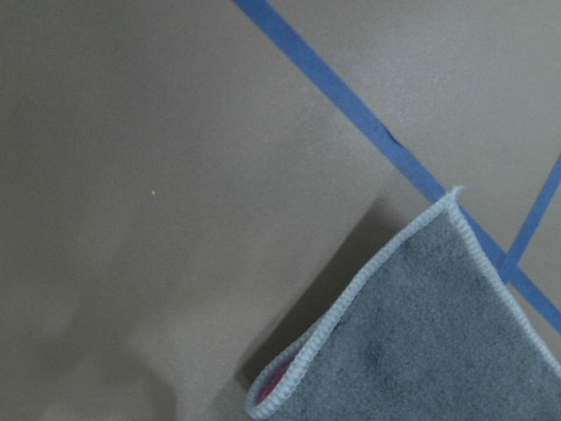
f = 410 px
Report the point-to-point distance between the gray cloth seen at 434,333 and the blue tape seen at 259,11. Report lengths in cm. 15.5 cm
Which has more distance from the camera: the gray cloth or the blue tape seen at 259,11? the gray cloth
